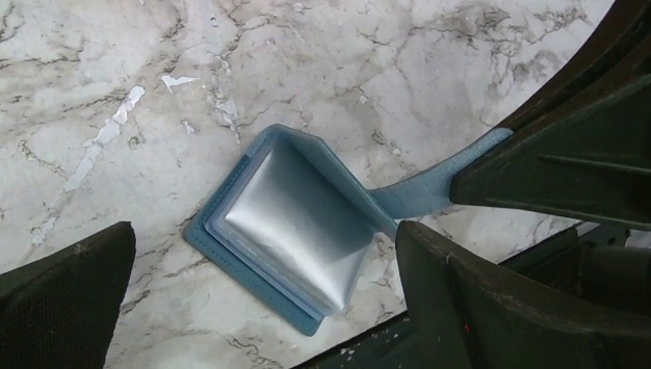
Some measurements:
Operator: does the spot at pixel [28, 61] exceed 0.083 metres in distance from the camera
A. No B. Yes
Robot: B
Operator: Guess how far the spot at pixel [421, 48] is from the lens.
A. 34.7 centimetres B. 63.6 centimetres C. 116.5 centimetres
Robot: A
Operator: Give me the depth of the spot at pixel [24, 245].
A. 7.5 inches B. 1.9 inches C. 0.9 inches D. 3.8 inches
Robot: A
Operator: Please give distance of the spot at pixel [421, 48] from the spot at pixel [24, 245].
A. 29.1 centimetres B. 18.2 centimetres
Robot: A
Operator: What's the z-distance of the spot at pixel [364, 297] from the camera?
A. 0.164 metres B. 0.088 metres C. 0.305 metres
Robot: C
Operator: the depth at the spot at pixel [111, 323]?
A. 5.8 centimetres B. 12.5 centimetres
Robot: B
